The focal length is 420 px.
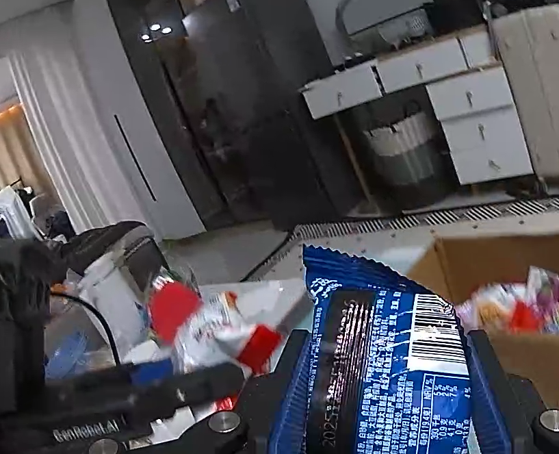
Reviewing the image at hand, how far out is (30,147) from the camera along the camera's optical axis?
14.840ft

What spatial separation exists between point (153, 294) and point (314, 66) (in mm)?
2008

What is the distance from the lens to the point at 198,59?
2799 millimetres

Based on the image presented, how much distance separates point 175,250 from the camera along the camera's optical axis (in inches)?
153.71

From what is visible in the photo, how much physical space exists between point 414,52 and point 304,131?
2.917 feet

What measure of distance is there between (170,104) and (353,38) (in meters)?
1.610

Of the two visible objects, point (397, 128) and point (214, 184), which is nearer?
point (397, 128)

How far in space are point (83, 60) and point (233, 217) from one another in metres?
2.328

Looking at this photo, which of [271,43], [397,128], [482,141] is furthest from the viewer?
[271,43]

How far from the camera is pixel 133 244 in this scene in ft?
6.998

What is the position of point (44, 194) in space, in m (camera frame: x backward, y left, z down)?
(-4.607, 2.959, -0.406)

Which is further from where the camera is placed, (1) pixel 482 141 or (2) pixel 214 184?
(2) pixel 214 184

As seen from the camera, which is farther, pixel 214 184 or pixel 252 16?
pixel 214 184

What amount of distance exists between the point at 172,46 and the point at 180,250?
1.777 m

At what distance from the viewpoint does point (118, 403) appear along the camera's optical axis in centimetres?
18.8

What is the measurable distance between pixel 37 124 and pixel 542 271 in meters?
4.281

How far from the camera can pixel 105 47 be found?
3.461 m

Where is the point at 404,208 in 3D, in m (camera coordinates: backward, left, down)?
(-2.303, -0.700, -0.106)

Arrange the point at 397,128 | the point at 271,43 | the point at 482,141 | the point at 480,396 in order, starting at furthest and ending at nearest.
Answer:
the point at 271,43
the point at 397,128
the point at 482,141
the point at 480,396

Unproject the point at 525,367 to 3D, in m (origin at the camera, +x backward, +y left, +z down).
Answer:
(-0.287, -0.196, 0.117)

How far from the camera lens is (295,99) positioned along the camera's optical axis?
8.142ft

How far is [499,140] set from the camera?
1.760m

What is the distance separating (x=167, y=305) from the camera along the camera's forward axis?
1071mm
